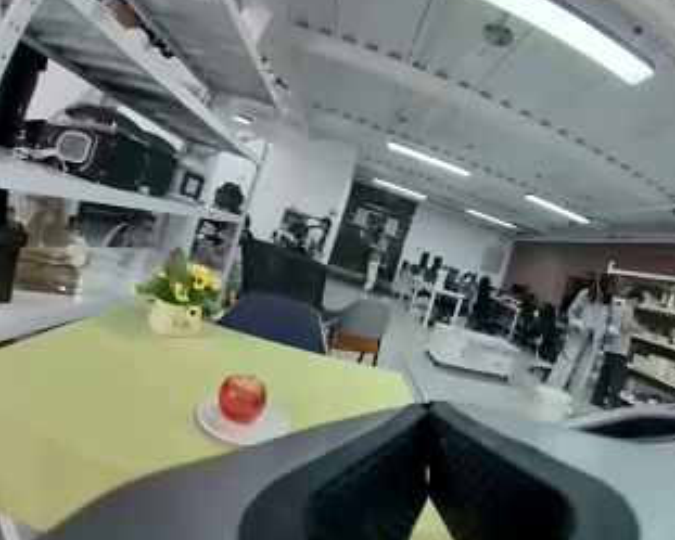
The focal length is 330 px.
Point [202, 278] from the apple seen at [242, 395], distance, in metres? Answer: 0.37
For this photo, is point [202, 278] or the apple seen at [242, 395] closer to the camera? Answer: apple seen at [242, 395]
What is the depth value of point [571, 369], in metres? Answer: 2.75
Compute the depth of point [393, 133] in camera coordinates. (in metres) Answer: 4.84
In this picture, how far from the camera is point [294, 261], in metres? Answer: 1.61
